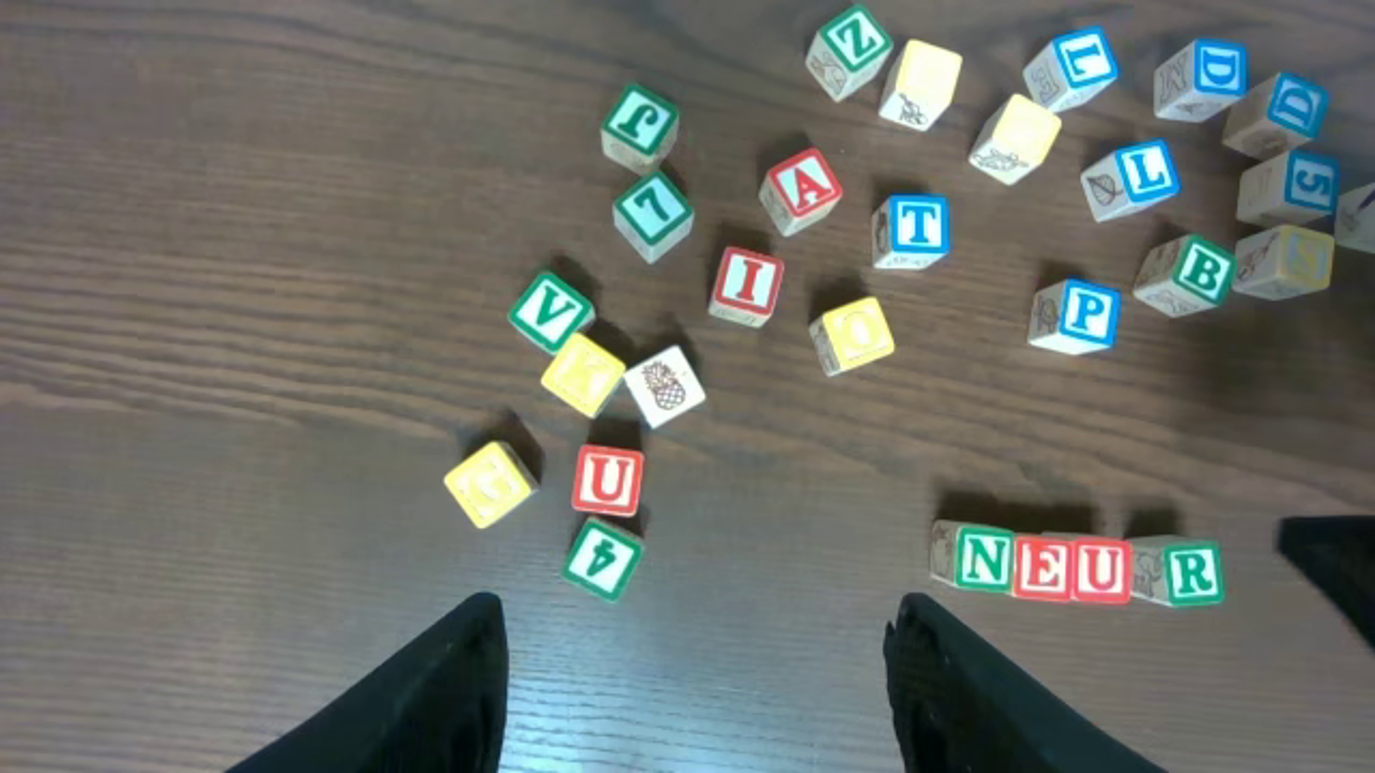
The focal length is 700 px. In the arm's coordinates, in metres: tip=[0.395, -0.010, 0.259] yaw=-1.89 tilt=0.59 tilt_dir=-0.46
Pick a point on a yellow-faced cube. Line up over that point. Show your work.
Yellow-faced cube: at (585, 372)
Spot straight below the gripper: (640, 518)
Error right in the image ≈ -0.027 m
Error up in the image ≈ 0.070 m
Image right, in the arm's axes = (cos(yaw), sin(yaw)) = (cos(-1.89), sin(-1.89)) = (-0.314, -0.949)
Image up, in the arm's axes = (-sin(yaw), cos(yaw)) = (0.949, -0.314)
Move = error right × image right + error up × image up = -0.027 × (-0.314, -0.949) + 0.070 × (0.949, -0.314) = (0.075, 0.004) m
Target = tip + move = (0.395, -0.010) + (0.075, 0.004) = (0.470, -0.006) m
Length of the move = √(0.075² + 0.004²) = 0.075 m
Lined up before the move (within 0.02 m)? 0.075 ≥ 0.02, so no
